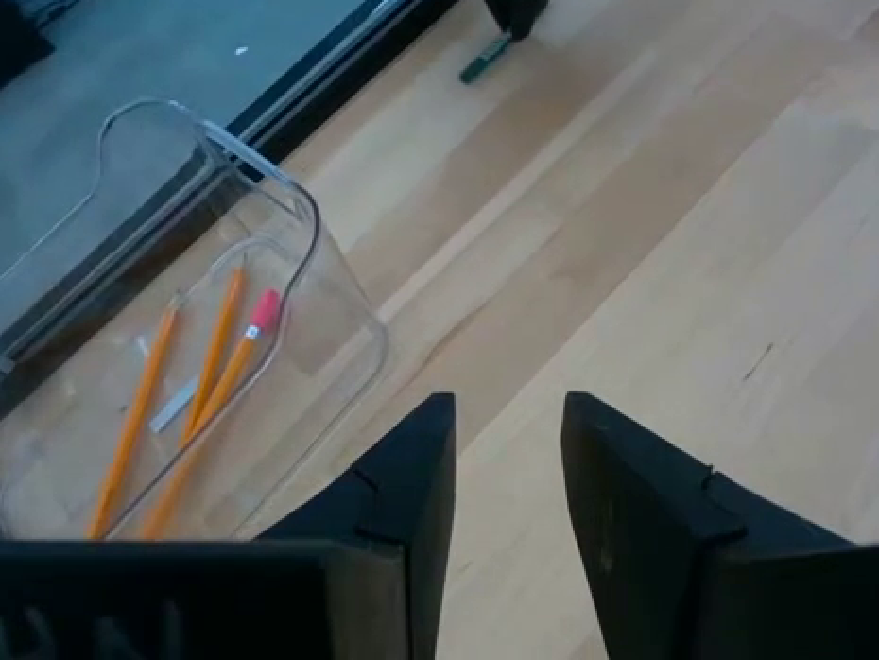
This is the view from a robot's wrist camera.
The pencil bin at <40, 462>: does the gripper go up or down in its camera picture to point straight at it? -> down
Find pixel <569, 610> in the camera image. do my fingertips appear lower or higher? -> higher
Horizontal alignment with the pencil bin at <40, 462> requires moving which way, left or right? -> left
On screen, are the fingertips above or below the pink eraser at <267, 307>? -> below
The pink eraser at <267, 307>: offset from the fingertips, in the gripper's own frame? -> left: 122 mm, down: 60 mm, forward: 253 mm
